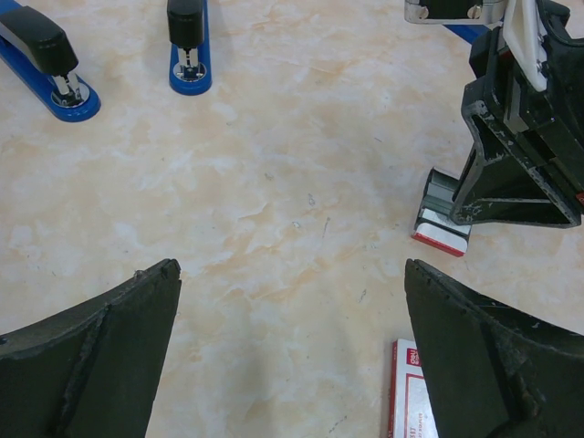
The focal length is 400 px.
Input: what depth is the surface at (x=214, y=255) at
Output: Around 27.0cm.
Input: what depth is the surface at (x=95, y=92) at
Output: Around 32.3cm.
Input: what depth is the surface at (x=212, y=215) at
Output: Around 28.5cm.
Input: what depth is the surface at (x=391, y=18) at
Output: Around 44.6cm.
